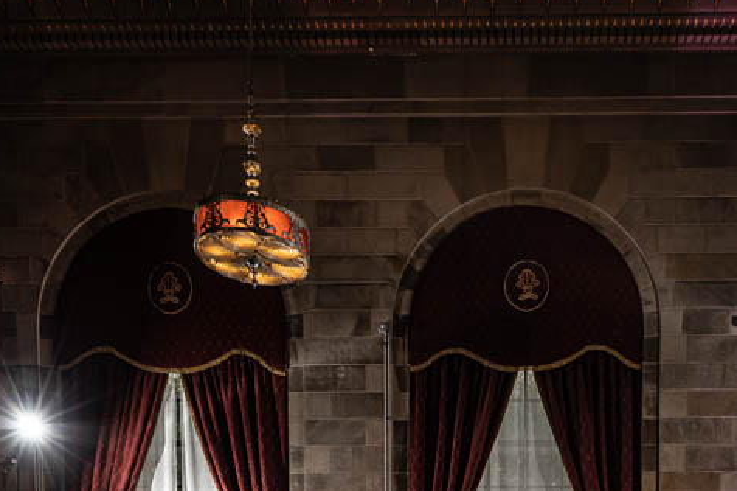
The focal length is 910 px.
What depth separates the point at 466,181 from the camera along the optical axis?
31.1 ft

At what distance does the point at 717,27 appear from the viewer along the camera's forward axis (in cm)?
898

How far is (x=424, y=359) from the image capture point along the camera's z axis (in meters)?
9.37

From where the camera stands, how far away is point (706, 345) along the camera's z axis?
8.83 meters

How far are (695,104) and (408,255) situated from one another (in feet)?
11.0

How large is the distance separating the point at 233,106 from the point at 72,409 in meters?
3.57

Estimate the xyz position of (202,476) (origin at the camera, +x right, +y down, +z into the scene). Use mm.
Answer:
(-1760, 2478, 9825)

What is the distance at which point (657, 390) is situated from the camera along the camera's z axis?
8.85 meters

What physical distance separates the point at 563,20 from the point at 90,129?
502 centimetres

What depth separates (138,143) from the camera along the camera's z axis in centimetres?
1003

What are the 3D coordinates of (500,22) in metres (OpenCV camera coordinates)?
(1.34, -2.21, 9.26)

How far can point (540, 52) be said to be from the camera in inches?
371

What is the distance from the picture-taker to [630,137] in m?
9.24

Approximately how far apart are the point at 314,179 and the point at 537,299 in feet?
8.64

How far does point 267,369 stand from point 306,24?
3.53 m

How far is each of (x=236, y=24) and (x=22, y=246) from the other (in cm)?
320

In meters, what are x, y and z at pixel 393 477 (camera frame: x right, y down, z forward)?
(0.25, 2.37, 9.14)

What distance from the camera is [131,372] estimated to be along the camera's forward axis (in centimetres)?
989
